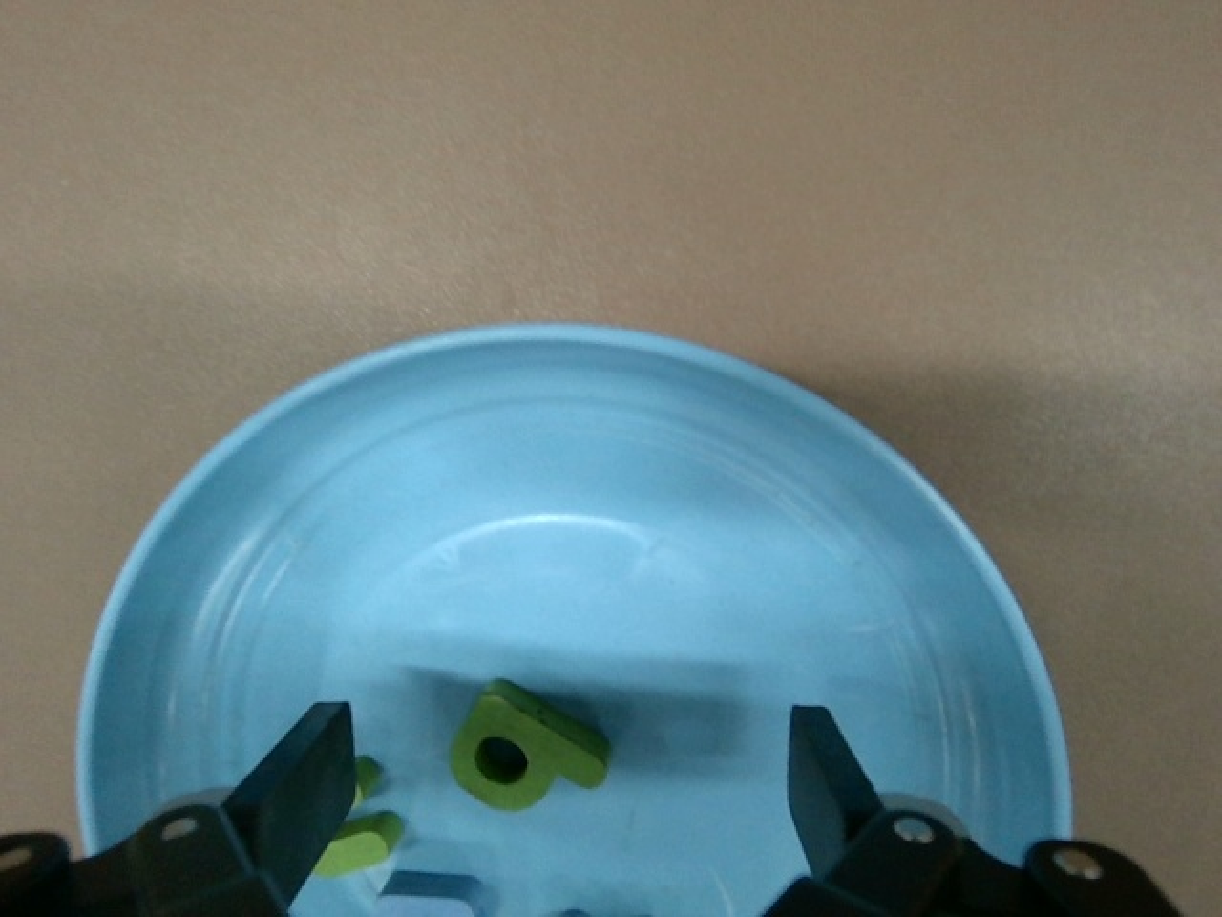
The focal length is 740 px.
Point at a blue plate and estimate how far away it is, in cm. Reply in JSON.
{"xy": [621, 524], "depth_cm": 16.0}
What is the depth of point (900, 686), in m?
0.157
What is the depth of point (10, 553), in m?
0.177
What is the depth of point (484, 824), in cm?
17.2
